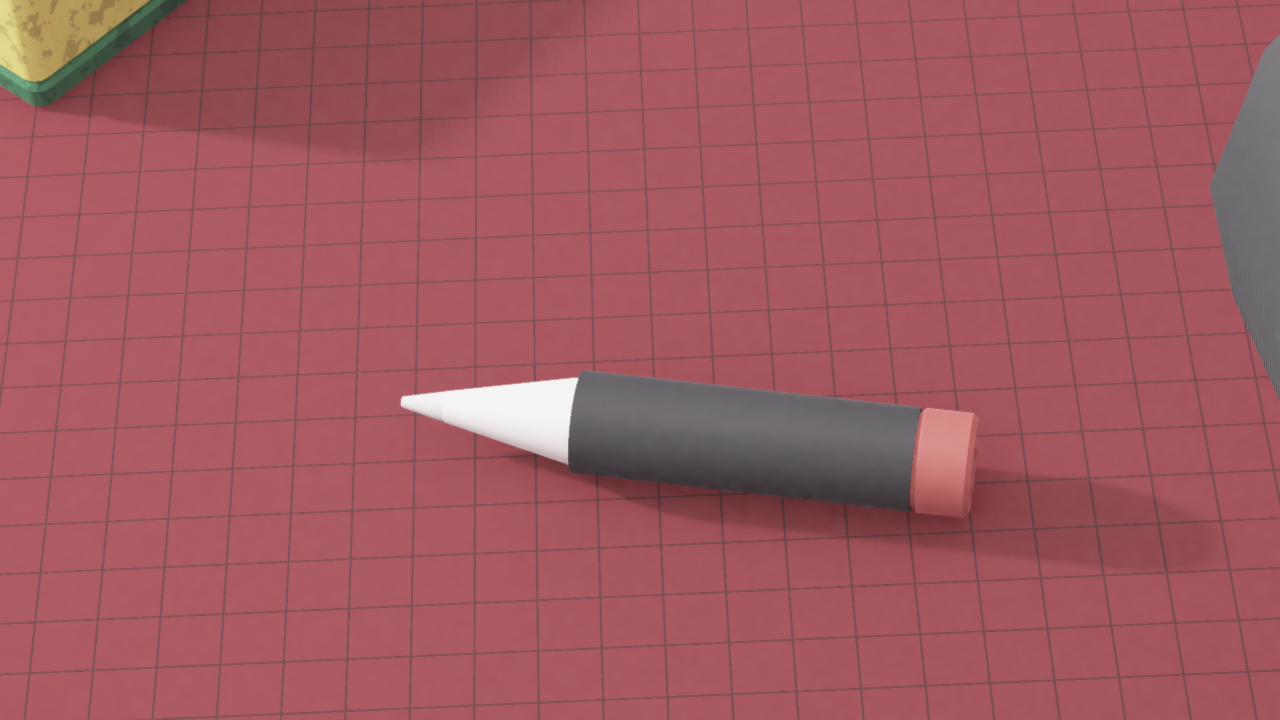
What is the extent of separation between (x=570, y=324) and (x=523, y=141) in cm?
5.0

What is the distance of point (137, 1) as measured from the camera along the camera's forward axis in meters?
0.699

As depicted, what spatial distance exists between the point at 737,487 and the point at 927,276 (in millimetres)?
68

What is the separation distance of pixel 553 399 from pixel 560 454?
10mm

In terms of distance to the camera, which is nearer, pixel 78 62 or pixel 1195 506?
pixel 1195 506

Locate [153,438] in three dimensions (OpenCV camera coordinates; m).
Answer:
(-0.089, 0.014, 0.635)

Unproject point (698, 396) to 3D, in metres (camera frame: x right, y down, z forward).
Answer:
(0.010, 0.006, 0.613)

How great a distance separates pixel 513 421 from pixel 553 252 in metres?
0.055

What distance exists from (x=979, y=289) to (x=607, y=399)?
83mm

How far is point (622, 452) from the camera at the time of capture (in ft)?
2.009

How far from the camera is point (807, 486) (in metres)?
0.609

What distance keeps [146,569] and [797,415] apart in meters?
0.119

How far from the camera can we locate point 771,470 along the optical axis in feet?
1.997

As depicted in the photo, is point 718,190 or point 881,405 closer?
point 881,405

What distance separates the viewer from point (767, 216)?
667 mm

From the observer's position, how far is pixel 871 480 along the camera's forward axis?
60.6 centimetres

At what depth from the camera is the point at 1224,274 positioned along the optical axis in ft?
2.142

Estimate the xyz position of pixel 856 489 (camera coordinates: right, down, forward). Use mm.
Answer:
(38, 23, 608)

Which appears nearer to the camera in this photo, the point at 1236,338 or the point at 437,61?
the point at 1236,338

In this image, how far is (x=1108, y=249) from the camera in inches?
25.91

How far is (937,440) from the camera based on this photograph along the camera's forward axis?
60.4 cm
